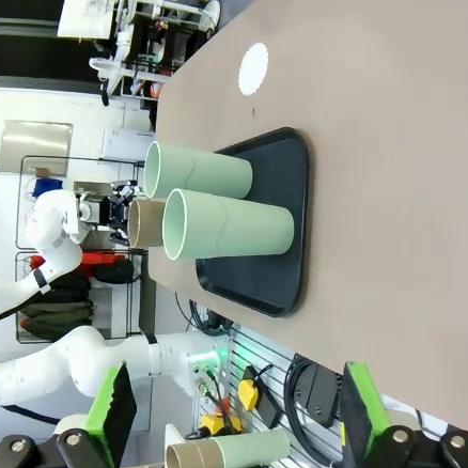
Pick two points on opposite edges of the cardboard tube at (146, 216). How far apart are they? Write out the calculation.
Physical size ≈ 8.0 cm
Opposite edges: (146, 200), (146, 247)
Apparent size = 247 - 200 = 47 px
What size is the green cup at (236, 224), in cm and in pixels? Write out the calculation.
Physical size ≈ 17.3 cm
Opposite edges: (162, 224), (293, 224)
Apparent size = 293 - 162 = 131 px
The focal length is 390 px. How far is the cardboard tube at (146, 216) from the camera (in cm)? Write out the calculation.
Distance from the camera = focal length · physical size / apparent size = 390 · 8.0 / 47 = 66.4 cm
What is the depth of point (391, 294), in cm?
36.5
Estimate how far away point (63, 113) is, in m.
3.84
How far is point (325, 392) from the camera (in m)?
0.64
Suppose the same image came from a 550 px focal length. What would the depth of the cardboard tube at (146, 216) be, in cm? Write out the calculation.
Distance from the camera = focal length · physical size / apparent size = 550 · 8.0 / 47 = 93.6 cm
